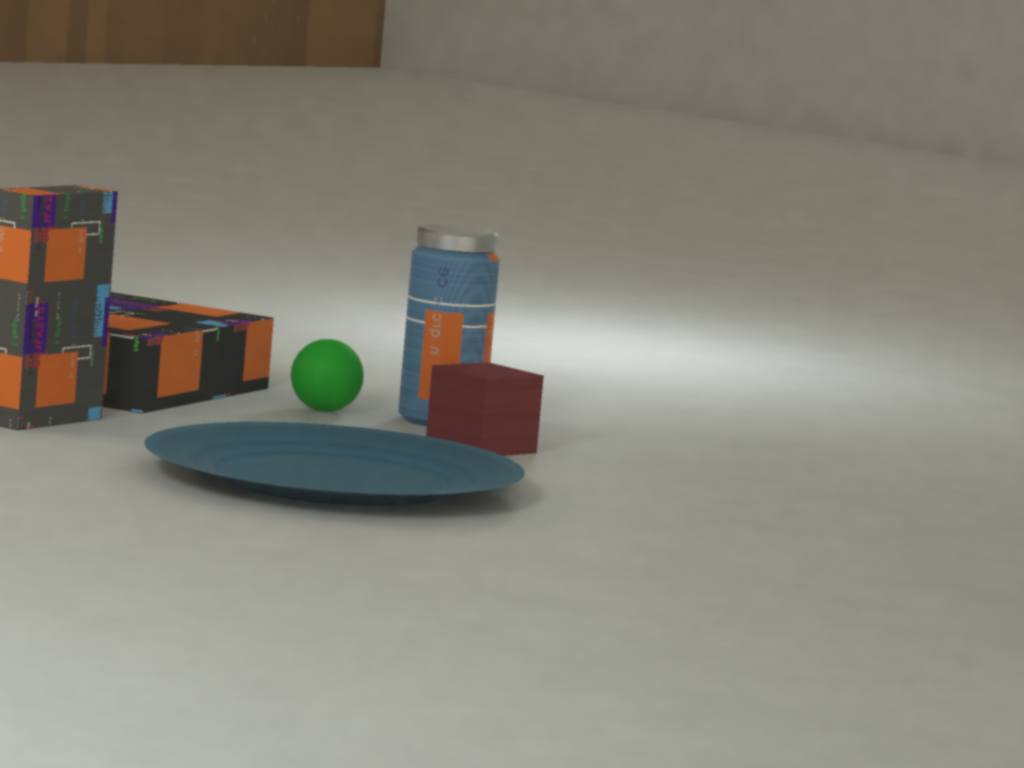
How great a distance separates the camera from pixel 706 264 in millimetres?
4089

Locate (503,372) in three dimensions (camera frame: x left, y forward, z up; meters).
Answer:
(0.006, 2.743, 0.009)

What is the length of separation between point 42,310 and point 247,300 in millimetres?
806

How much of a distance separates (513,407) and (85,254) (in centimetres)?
33.4

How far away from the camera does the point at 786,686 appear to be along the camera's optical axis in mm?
2063

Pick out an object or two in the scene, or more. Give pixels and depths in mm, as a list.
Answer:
- box (54, 303): 2666 mm
- jar (447, 308): 2811 mm

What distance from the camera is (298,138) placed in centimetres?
518.5

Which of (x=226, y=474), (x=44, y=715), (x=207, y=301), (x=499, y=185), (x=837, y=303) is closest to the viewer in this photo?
(x=44, y=715)

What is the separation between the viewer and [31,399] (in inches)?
104.78

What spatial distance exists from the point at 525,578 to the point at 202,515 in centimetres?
23.9

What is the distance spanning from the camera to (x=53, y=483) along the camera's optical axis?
97.11 inches

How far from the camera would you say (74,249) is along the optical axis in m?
2.675

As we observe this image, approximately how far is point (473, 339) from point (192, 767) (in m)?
1.073

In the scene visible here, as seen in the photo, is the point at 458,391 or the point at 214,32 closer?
the point at 458,391

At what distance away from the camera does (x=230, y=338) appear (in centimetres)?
287.8

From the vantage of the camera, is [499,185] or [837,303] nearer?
[837,303]

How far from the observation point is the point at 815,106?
20.089 feet

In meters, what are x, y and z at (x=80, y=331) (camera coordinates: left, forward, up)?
(0.315, 2.696, 0.038)
